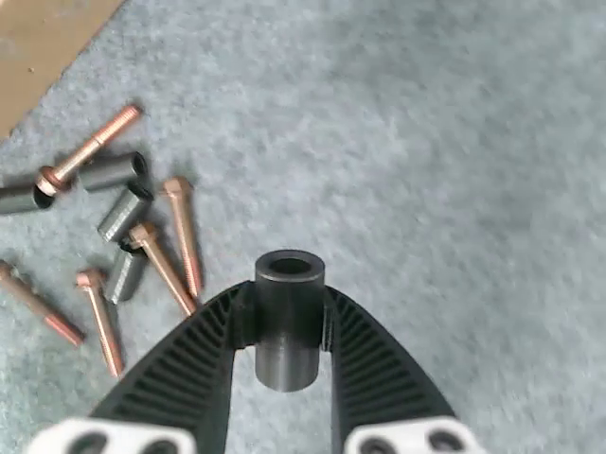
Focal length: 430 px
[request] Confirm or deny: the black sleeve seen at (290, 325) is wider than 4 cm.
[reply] No
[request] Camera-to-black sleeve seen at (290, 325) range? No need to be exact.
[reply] Approx. 12 cm
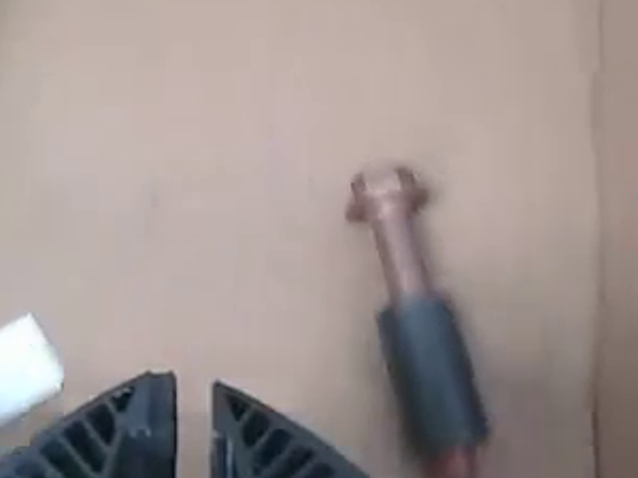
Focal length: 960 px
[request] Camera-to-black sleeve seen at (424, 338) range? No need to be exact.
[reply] Approx. 21 cm
